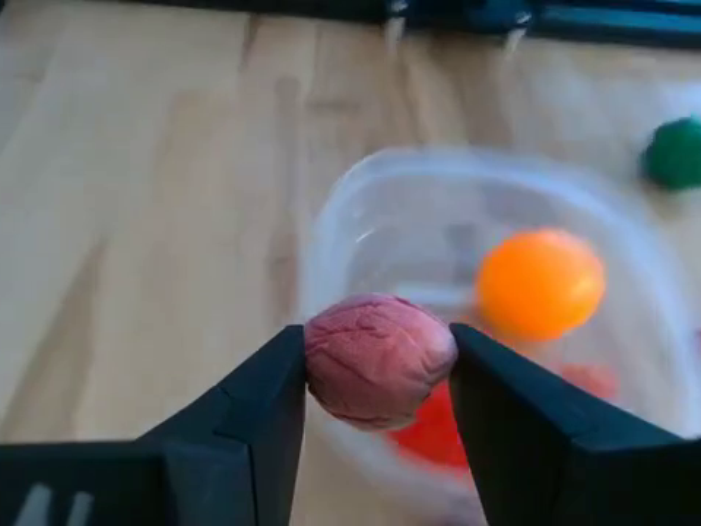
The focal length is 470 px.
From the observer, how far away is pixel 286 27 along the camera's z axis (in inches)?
15.96

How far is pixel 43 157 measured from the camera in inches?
11.19

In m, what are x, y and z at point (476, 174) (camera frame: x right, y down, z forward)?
(0.087, -0.061, 0.330)

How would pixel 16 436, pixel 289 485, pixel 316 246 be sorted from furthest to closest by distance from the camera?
1. pixel 316 246
2. pixel 16 436
3. pixel 289 485

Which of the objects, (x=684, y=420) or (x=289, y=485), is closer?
(x=289, y=485)

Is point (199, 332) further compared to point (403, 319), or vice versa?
point (199, 332)

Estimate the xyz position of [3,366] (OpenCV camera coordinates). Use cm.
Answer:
(-15.8, 4.7, 21.0)

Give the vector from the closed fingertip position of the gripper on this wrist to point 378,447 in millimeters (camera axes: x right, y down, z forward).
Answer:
(5, 64, 105)

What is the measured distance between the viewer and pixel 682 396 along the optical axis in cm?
25.1

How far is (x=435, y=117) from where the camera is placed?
0.360 meters

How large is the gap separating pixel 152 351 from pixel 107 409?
3.2 centimetres

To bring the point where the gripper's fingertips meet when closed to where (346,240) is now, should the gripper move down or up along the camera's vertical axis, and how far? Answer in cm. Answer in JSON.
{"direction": "up", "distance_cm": 3.2}

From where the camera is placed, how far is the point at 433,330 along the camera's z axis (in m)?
0.098

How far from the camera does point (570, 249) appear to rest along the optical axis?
226 mm

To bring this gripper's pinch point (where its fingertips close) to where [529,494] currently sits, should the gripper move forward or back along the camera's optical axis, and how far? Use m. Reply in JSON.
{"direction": "back", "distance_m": 0.040}

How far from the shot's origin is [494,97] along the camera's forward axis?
1.266ft

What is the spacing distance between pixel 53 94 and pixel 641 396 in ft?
1.332

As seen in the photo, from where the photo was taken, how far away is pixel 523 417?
0.070 metres

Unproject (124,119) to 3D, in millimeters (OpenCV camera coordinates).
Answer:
(-151, -97, 314)

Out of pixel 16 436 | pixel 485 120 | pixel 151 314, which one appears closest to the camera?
pixel 16 436

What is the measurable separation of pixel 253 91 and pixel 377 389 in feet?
1.009

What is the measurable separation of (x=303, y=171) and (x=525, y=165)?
0.159m

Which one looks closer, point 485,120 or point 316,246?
point 316,246

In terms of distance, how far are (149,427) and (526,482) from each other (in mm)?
180

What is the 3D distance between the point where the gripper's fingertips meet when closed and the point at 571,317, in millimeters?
146

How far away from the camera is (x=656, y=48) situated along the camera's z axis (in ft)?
1.537

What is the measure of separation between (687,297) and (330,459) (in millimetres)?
238
